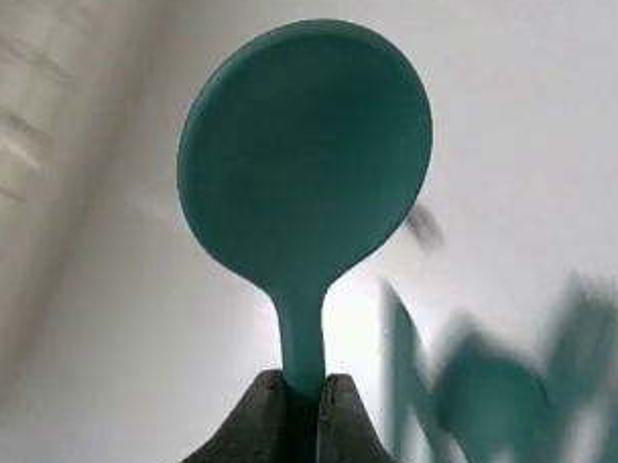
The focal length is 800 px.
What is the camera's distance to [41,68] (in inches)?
13.76

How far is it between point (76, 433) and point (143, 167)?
134 mm

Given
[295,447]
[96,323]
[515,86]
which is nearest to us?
[295,447]

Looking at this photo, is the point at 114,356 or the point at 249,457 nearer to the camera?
the point at 249,457

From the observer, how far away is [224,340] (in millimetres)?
363

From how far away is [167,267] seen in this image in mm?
384

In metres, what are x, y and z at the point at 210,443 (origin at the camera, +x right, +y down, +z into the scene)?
(-0.013, 0.028, 0.103)

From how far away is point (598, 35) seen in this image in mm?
335

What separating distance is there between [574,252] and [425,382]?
0.08 m

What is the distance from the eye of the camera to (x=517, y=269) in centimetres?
32.3

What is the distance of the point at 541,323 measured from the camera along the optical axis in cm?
31.4

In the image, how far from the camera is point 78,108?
0.37 metres

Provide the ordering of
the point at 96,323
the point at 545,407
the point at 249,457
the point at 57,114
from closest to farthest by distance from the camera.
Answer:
the point at 249,457, the point at 545,407, the point at 57,114, the point at 96,323

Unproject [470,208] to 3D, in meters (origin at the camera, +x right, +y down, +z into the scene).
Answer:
(0.068, -0.010, 0.336)

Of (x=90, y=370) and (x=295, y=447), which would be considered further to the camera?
(x=90, y=370)

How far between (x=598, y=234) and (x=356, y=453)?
0.798 feet

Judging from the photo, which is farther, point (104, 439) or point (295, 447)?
point (104, 439)

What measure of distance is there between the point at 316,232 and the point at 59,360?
295 millimetres

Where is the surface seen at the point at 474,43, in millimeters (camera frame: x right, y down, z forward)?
(73, -82, 355)

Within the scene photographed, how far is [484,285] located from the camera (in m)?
0.33

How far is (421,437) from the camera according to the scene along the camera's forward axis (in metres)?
0.32

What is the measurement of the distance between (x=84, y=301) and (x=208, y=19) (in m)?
0.15

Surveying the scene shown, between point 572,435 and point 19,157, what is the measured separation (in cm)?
26.2
